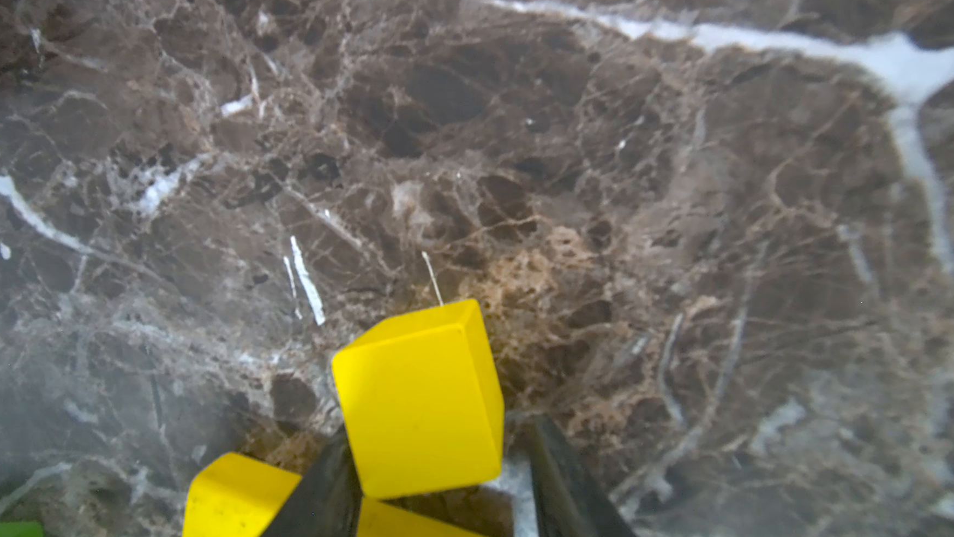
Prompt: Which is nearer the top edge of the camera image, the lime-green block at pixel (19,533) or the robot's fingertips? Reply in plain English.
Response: The robot's fingertips are closer to the top edge than the lime-green block at pixel (19,533).

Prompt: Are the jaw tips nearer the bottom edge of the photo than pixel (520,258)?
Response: Yes.

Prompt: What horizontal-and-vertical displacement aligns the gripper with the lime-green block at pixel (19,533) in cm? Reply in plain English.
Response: The lateral and vertical move bringing the gripper in line with the lime-green block at pixel (19,533) is 14.5 cm left and 5.4 cm down.

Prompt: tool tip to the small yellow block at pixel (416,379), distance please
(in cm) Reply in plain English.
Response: The small yellow block at pixel (416,379) is located 3.1 cm from the end effector's fingertips.

